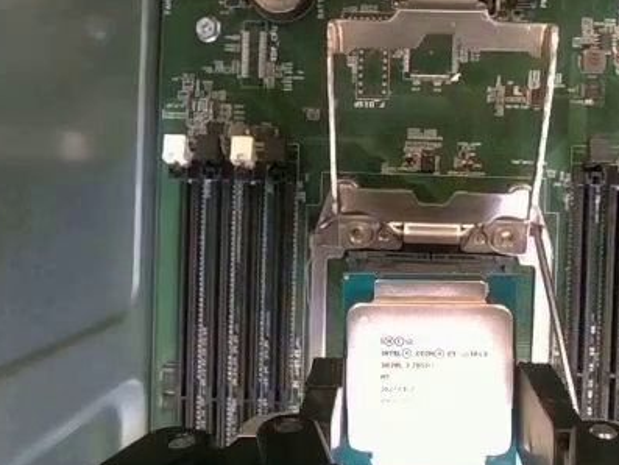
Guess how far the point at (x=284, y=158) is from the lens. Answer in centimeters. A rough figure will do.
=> 19
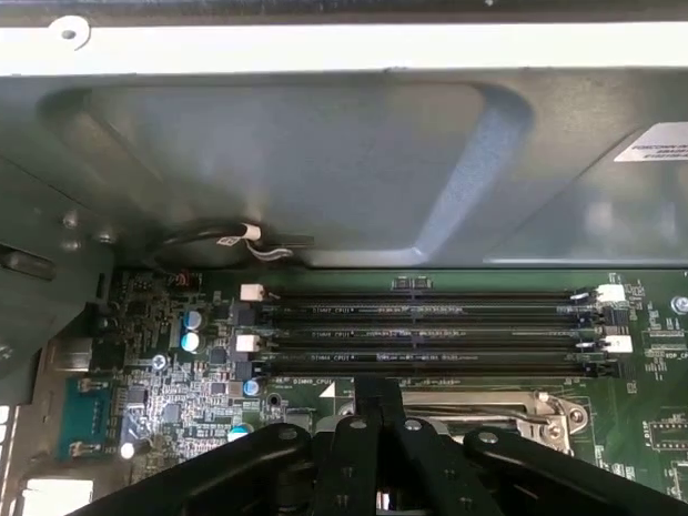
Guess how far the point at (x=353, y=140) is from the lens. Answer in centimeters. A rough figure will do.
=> 10
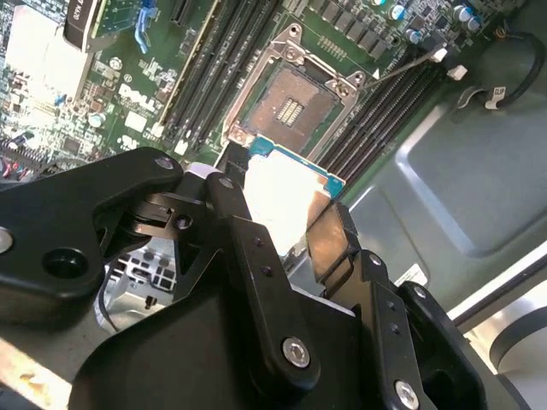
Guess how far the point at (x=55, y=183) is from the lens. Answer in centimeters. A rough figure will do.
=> 7
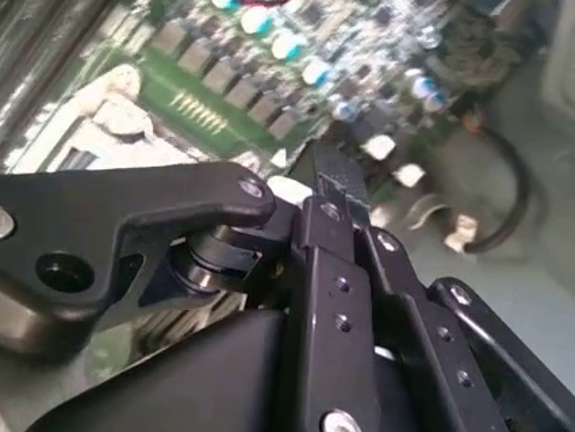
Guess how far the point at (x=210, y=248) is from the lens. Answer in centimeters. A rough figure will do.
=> 11
